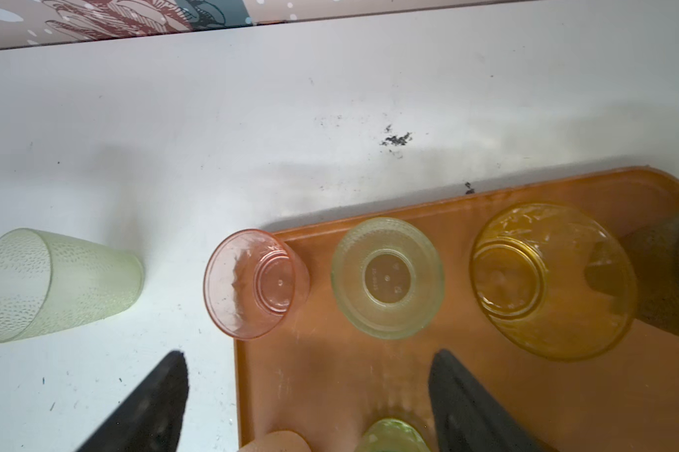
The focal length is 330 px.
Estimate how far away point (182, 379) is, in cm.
9.1
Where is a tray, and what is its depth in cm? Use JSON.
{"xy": [668, 407], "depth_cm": 23.2}
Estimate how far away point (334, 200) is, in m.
0.330
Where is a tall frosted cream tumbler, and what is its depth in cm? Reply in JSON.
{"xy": [16, 300], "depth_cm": 29.0}
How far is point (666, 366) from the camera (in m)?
0.238
